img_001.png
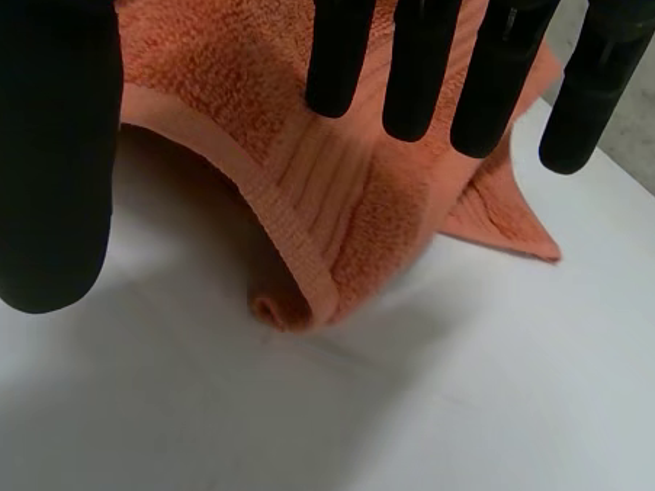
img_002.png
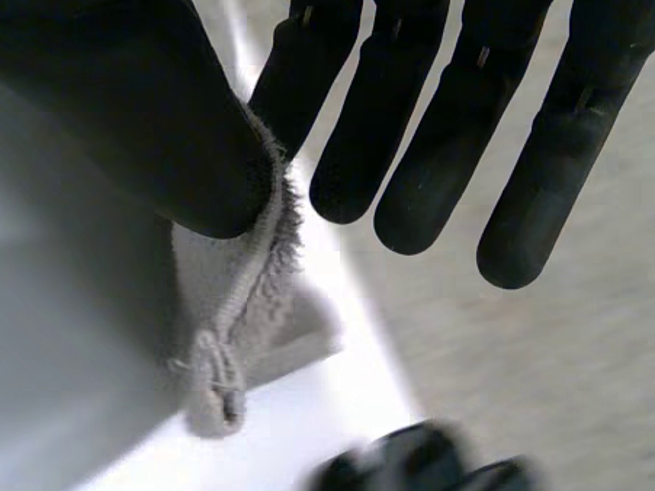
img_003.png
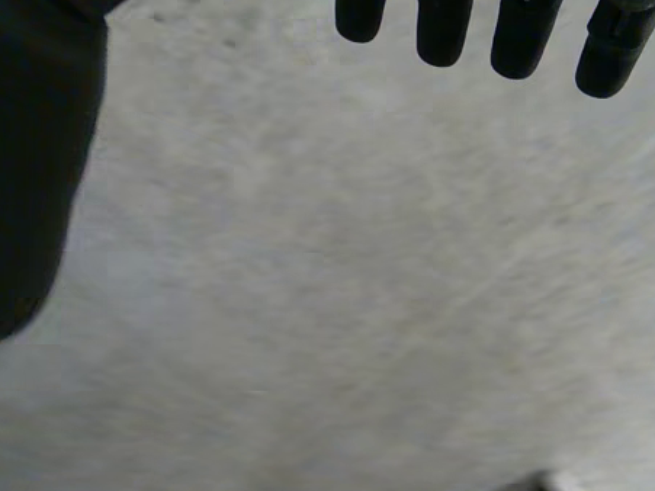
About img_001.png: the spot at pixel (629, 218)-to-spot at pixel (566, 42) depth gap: 14 centimetres
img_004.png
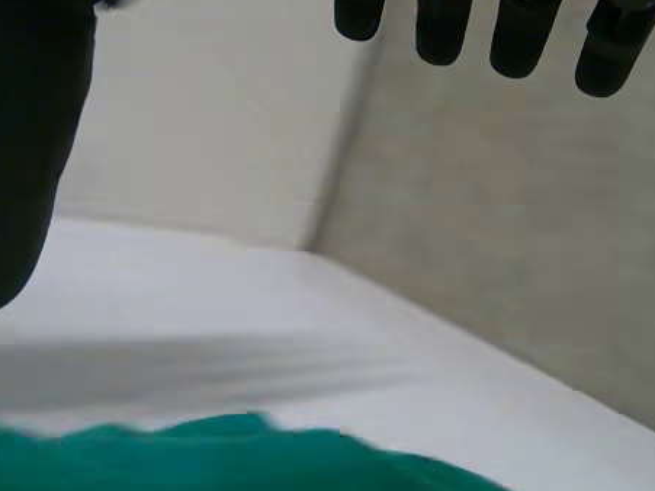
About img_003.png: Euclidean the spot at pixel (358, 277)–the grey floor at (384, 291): 5 centimetres
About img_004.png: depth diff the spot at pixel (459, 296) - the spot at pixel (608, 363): 15 centimetres
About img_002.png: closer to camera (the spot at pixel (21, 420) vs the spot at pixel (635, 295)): The spot at pixel (21, 420)
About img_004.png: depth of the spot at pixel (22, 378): 32 centimetres
